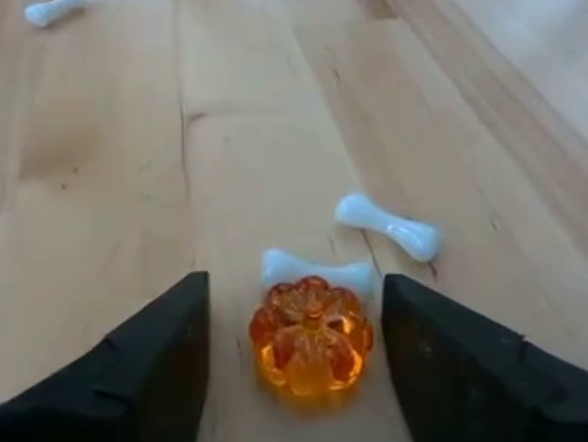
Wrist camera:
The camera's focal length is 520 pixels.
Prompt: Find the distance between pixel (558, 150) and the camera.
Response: approx. 0.153 meters

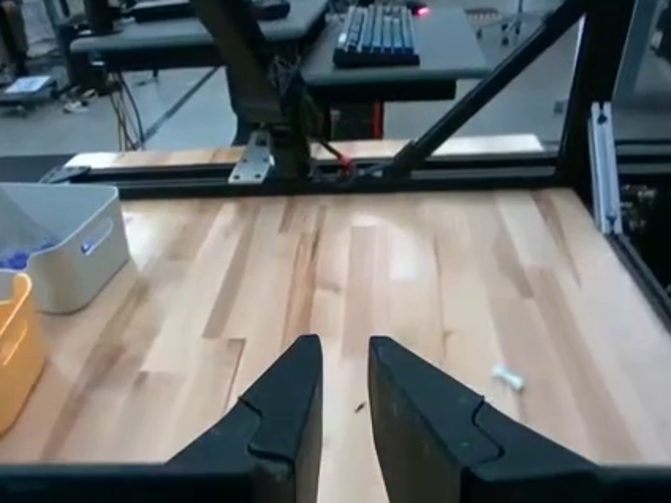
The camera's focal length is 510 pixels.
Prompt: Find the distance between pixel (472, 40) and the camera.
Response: approx. 1.067 meters

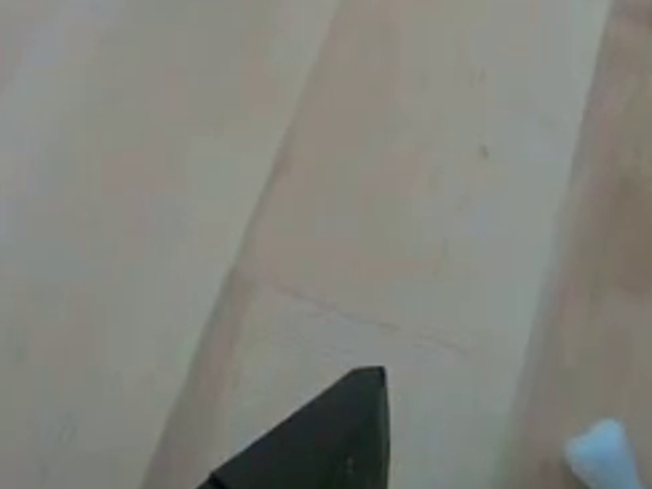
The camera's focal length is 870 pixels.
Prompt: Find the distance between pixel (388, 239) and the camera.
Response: approx. 0.134 meters

